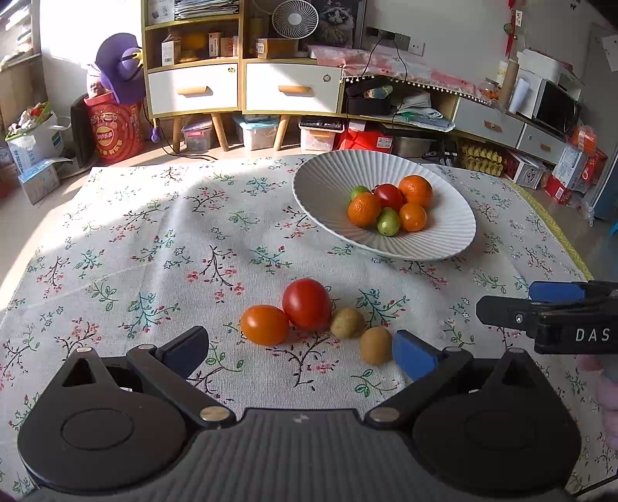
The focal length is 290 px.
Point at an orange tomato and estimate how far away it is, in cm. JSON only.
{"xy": [265, 324], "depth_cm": 18.7}
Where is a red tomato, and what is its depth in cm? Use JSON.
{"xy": [307, 304], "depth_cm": 19.3}
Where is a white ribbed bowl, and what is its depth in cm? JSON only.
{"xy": [332, 178], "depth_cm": 32.0}
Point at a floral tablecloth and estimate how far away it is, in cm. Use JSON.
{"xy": [155, 251], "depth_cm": 25.1}
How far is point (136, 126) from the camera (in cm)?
99.6
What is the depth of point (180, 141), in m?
1.031
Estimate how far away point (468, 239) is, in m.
0.239
